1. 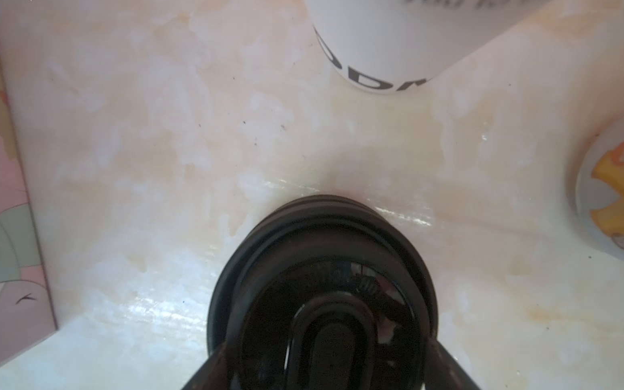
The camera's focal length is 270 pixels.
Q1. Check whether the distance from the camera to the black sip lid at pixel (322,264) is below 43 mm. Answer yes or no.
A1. No.

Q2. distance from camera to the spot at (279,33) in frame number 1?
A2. 129 mm from the camera.

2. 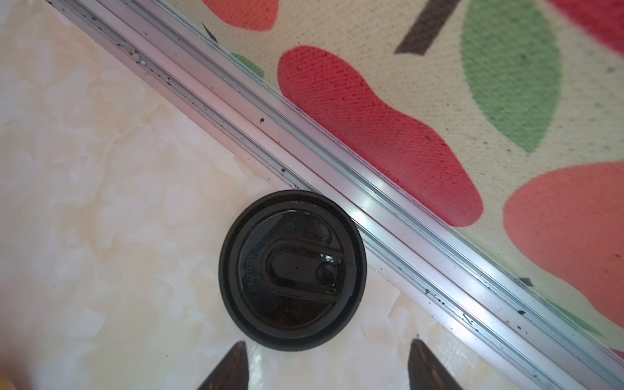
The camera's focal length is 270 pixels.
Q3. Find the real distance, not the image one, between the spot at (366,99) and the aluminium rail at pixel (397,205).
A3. Somewhere around 92 mm.

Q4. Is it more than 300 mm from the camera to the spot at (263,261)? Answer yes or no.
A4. No.

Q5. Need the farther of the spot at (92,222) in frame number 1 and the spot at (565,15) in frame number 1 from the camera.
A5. I'd go with the spot at (92,222) in frame number 1.

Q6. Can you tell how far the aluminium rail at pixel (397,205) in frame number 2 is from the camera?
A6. About 220 mm.

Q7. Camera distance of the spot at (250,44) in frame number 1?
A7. About 131 mm from the camera.

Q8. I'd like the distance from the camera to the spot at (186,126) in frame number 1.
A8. It's about 137 mm away.

